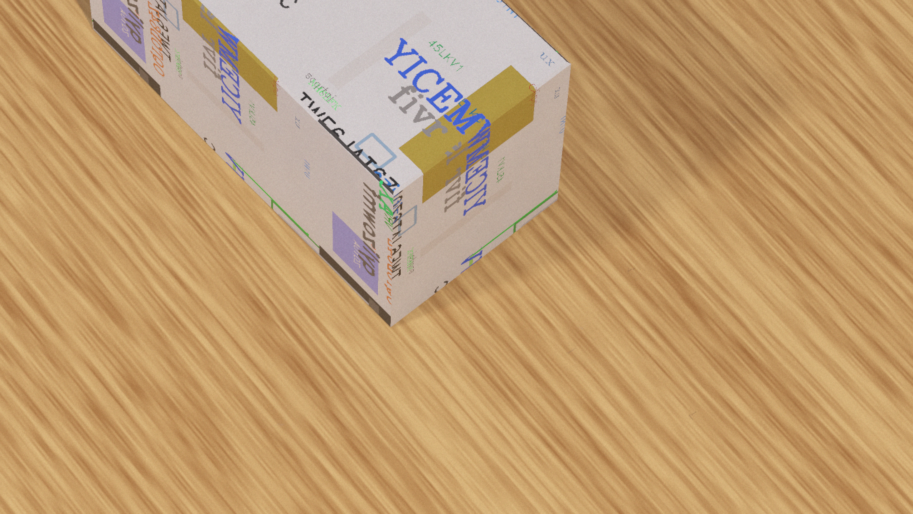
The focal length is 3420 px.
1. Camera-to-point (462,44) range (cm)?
89.5 cm
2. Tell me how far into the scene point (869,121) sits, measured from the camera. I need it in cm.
97.0 cm
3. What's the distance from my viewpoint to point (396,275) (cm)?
90.9 cm
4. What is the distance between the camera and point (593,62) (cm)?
97.7 cm
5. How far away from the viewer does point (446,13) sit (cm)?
90.0 cm
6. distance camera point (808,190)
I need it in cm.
95.8 cm
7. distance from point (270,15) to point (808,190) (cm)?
16.5 cm
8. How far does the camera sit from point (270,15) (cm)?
89.8 cm
